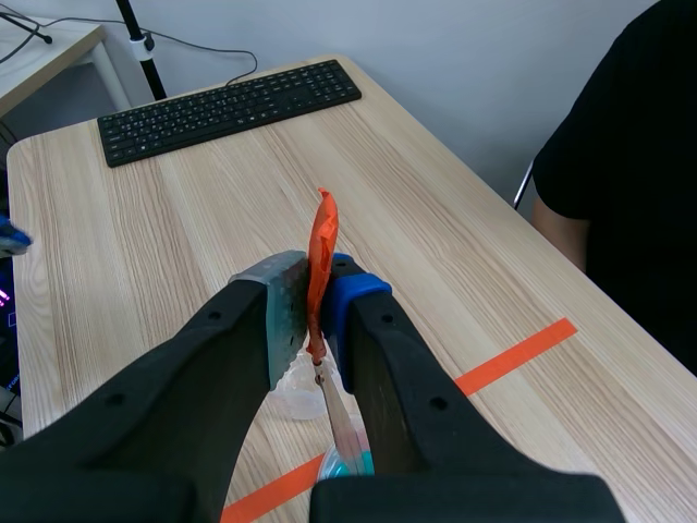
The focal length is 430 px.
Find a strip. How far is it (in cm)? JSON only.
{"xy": [301, 478], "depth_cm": 37.5}
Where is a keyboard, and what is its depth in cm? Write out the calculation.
Location: (172, 124)
Endpoints: (102, 143), (349, 76)
Size in pixels = √((349 − 102)² + (143 − 76)²) = 256 px
True size ≈ 41.9 cm
Depth = focal length × true size ÷ size in pixels = 430 × 41.9 ÷ 256 = 70.4 cm
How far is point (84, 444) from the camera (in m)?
0.055
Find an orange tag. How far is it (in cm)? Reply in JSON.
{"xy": [325, 228], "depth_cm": 11.0}
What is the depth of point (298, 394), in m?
0.420
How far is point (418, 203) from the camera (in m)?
0.584
